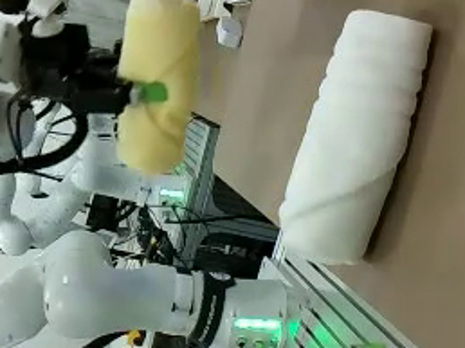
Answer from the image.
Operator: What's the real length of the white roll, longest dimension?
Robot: A ruler laid along the white roll would read about 21.1 cm.
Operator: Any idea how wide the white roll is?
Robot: Width-wise, the white roll comes in at 8.4 cm.
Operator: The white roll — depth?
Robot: The distance from the camera to the white roll comes out to 51.0 cm.
